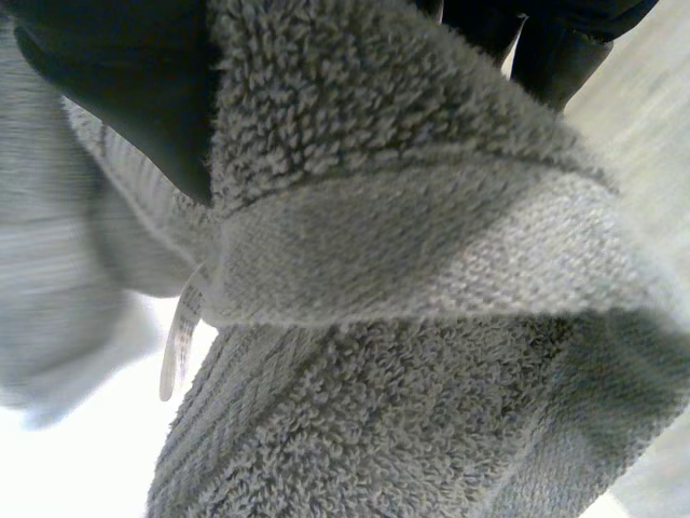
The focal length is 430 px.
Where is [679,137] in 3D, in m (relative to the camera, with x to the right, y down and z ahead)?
(0.424, -0.148, 0.527)

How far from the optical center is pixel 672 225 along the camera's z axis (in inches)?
21.12

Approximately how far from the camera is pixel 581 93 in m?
0.59

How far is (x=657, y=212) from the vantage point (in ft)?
1.79

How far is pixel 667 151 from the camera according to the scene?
0.54 m

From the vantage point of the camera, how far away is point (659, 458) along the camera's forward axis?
1.837ft

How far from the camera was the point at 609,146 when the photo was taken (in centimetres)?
57.3

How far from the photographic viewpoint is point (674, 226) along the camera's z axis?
21.09 inches

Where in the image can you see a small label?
(183, 335)

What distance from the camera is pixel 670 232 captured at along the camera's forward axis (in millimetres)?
538
